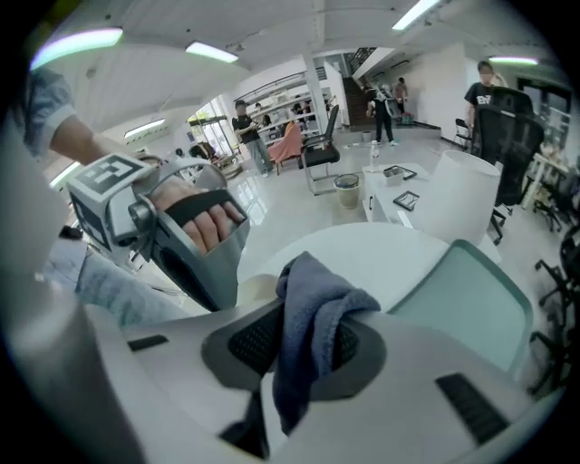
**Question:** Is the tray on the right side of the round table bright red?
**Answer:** No, it is pale green.

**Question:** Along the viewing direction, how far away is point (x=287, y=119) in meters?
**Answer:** About 2.77m.

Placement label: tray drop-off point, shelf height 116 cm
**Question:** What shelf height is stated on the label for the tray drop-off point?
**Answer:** The stated shelf height is 116 cm.

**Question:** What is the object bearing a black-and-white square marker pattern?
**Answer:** It is a hand-held gripper device worn on a person's hand.

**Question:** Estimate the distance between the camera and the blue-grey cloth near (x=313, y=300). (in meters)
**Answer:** About 0.08m.

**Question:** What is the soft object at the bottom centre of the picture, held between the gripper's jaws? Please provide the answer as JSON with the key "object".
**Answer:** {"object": "cloth"}

